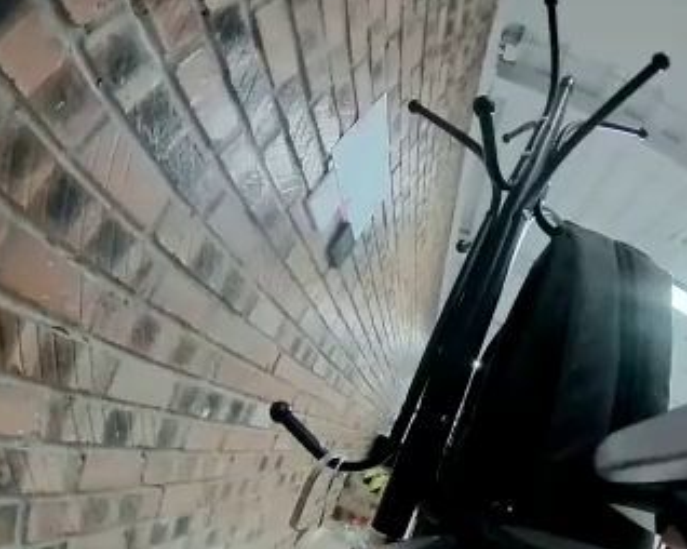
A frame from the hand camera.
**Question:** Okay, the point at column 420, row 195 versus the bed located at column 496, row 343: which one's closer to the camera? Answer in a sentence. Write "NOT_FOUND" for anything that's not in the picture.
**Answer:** NOT_FOUND

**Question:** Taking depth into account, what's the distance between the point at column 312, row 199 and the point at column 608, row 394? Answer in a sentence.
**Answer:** A straight line from the point at column 312, row 199 to the point at column 608, row 394 would be 58.7 cm long.

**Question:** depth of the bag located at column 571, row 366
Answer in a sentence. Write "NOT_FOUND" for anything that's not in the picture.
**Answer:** The camera depth at the bag located at column 571, row 366 is 14.5 cm.

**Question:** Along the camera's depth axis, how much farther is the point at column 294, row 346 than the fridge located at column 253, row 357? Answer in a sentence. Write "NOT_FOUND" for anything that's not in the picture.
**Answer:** NOT_FOUND

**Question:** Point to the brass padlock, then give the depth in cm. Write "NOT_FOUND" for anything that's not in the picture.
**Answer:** NOT_FOUND

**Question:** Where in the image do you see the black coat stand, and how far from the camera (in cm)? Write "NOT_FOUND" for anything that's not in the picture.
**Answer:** column 532, row 169, 35.3 cm

